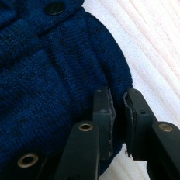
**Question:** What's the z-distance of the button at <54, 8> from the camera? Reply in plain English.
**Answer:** The depth of the button at <54, 8> is 9.7 cm.

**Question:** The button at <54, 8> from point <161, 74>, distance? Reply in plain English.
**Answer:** As the crow flies, the button at <54, 8> to point <161, 74> is 8.7 cm.

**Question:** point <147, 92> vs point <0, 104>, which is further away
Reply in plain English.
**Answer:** Looking at point <147, 92> and point <0, 104>, the one further back is point <147, 92>.

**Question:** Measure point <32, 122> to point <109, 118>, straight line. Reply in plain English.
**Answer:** Taking depth into account, point <32, 122> and point <109, 118> are 3.7 cm apart.

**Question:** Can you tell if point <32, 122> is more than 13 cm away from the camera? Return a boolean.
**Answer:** false

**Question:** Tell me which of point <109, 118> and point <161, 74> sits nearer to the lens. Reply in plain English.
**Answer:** In this photo, of point <109, 118> and point <161, 74>, the one closer to the camera is point <109, 118>.

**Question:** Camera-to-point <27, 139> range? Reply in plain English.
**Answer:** From the viewpoint of this photo, point <27, 139> is 7.3 cm away.

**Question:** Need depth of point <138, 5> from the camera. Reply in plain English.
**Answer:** The depth of point <138, 5> is 13.2 cm.

